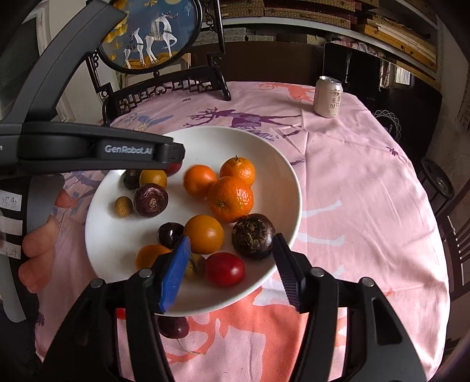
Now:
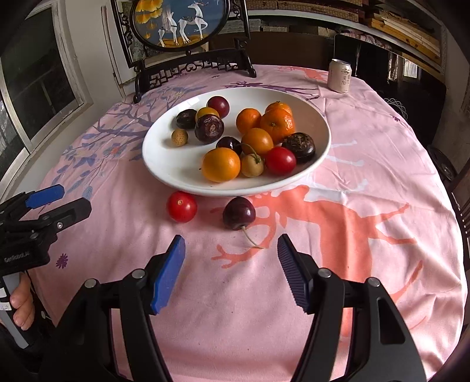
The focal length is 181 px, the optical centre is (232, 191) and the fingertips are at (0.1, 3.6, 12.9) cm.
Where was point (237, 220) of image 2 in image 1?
[170, 336]
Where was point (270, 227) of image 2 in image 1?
[208, 335]
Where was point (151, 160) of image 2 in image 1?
[90, 236]
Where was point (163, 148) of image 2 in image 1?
[108, 216]
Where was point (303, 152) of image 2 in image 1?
[255, 251]
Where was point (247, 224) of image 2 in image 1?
[180, 337]
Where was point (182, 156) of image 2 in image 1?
[124, 232]
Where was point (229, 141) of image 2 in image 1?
[169, 230]
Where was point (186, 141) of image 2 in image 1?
[131, 210]
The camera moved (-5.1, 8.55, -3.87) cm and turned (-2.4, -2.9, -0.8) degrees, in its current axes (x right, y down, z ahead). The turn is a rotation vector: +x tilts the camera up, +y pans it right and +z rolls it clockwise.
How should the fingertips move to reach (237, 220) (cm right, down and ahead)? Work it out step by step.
Same point in image 1: (170, 336)
Lens distortion: too large to triangulate
Estimated depth ≈ 14.9 cm
Right of the camera = (x − centre x) × depth ÷ focal length = (237 − 232) × 14.9 ÷ 181 = 0.4 cm
Down from the camera = (y − centre y) × depth ÷ focal length = (220 − 191) × 14.9 ÷ 181 = 2.4 cm
From the fingertips = (right, down, depth) − fingertips = (0.4, 2.4, 14.9) − (0.1, 3.6, 12.9) = (0.3, -1.2, 2.0) cm
Would the fingertips close on that exact spot? no
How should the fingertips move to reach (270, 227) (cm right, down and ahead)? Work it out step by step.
Same point in image 1: (208, 335)
Lens distortion: too large to triangulate
Estimated depth ≈ 16.3 cm
Right of the camera = (x − centre x) × depth ÷ focal length = (270 − 232) × 16.3 ÷ 181 = 3.4 cm
Down from the camera = (y − centre y) × depth ÷ focal length = (227 − 191) × 16.3 ÷ 181 = 3.2 cm
From the fingertips = (right, down, depth) − fingertips = (3.4, 3.2, 16.3) − (0.1, 3.6, 12.9) = (3.3, -0.4, 3.4) cm
Would the fingertips close on that exact spot? no
